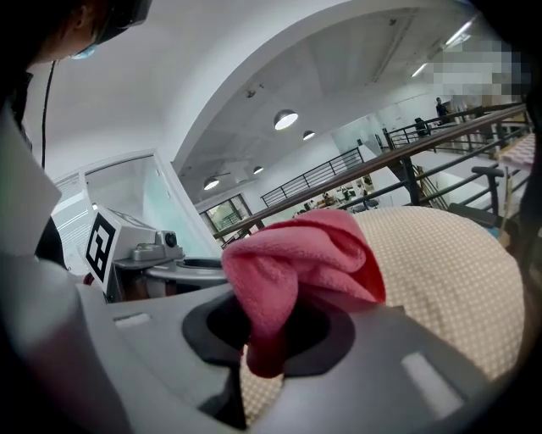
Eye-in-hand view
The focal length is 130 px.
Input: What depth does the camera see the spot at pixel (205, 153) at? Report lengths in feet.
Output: 14.0 feet.
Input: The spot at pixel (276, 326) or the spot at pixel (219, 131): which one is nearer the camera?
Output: The spot at pixel (276, 326).
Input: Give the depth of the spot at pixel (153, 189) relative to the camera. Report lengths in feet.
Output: 4.5 feet.
